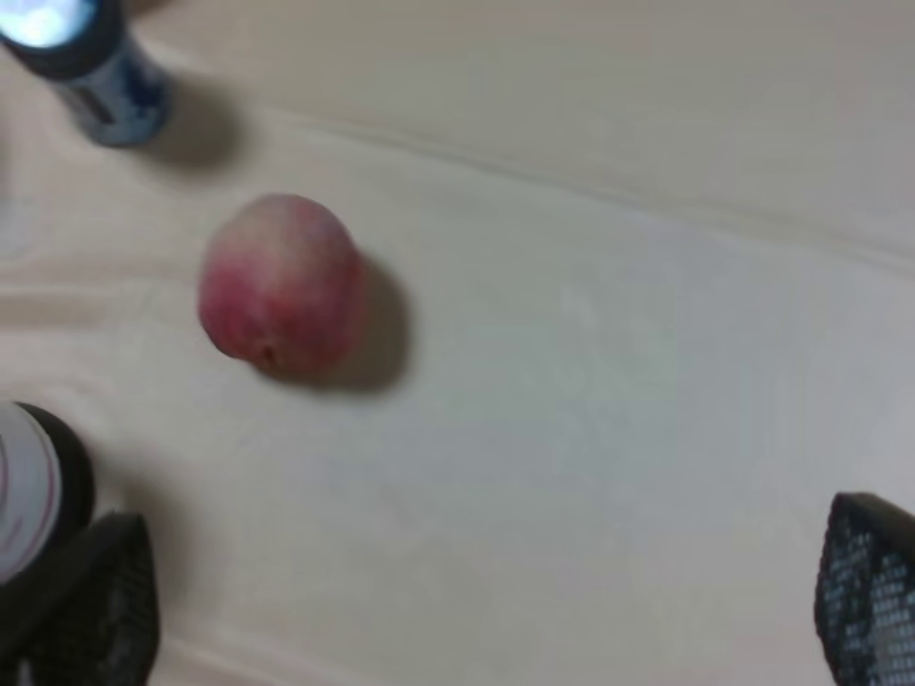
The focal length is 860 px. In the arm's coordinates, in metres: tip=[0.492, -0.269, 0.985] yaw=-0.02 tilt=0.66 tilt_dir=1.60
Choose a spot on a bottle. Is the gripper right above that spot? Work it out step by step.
Bottle: pixel (85, 66)
Going straight down, the gripper lands at: (487, 577)
Error right in the image ≈ -0.156 m
Error up in the image ≈ 0.196 m
Image right, in the arm's axes = (cos(yaw), sin(yaw)) = (cos(-0.02), sin(-0.02)) = (1.000, -0.020)
Image up, in the arm's axes = (-sin(yaw), cos(yaw)) = (0.020, 1.000)
Move = error right × image right + error up × image up = -0.156 × (1.000, -0.020) + 0.196 × (0.020, 1.000) = (-0.152, 0.199) m
Goal = tip + move = (0.492, -0.269) + (-0.152, 0.199) = (0.340, -0.070) m
Length of the move = √((-0.152)² + 0.199²) = 0.250 m
Lined up (within 0.02 m)? 0.250 ≥ 0.02, so no
